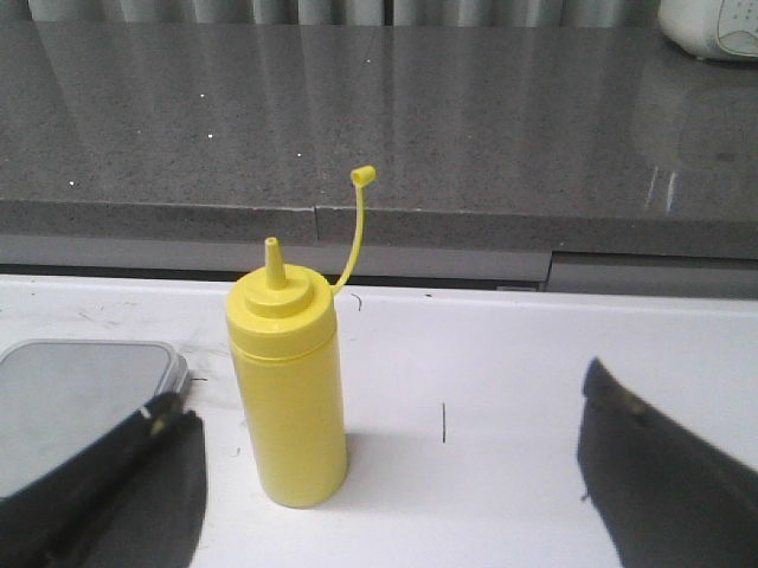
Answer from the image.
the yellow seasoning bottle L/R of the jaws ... Left.
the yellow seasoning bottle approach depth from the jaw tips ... 18.1 cm.
